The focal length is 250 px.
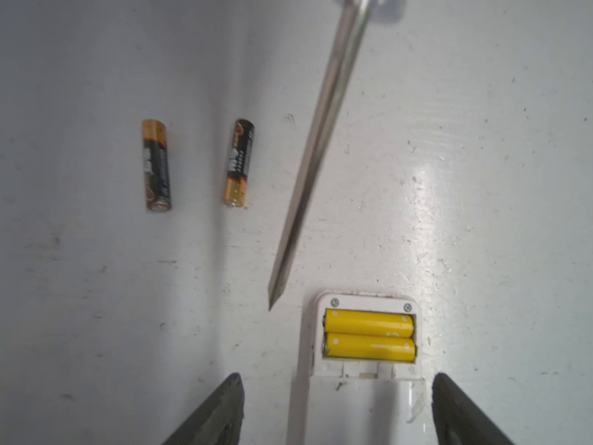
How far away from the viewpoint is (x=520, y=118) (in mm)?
145

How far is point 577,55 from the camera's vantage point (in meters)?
0.155

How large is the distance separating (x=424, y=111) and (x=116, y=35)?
18.2 cm

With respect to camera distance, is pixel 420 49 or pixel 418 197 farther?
pixel 420 49

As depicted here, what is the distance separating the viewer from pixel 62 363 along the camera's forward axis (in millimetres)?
128

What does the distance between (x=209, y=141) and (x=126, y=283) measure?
8.0 centimetres

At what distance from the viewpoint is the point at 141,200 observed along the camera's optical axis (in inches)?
5.66

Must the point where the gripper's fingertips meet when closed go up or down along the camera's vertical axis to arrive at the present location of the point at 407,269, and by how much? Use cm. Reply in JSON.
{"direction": "up", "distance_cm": 3.4}

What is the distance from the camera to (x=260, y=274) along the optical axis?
0.433ft

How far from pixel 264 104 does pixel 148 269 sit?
0.104 m

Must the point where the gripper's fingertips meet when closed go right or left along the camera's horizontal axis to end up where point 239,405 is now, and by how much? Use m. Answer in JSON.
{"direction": "left", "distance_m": 0.033}

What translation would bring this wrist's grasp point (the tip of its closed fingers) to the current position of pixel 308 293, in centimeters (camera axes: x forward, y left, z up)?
(4.0, 0.6, 2.3)

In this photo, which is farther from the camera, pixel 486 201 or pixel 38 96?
pixel 38 96

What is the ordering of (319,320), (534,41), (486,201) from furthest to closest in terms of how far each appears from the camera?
(534,41)
(486,201)
(319,320)

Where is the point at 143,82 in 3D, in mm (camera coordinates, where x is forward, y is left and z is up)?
(160, 82, 71)

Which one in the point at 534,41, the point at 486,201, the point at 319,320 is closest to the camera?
the point at 319,320

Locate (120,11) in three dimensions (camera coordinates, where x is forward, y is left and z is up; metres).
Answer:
(0.170, 0.097, 0.110)

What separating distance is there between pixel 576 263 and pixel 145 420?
0.799ft

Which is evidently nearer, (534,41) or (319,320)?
(319,320)

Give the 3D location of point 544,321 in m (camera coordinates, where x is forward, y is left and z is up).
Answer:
(0.117, -0.140, -0.051)

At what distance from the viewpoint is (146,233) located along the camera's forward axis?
0.140 metres

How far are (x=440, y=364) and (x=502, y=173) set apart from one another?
0.113 metres

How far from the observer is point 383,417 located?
0.106 metres

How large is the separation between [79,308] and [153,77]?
0.390 ft

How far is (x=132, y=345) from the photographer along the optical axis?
0.127m

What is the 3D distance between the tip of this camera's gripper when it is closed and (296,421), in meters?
0.045

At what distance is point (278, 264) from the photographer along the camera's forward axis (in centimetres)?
13.2
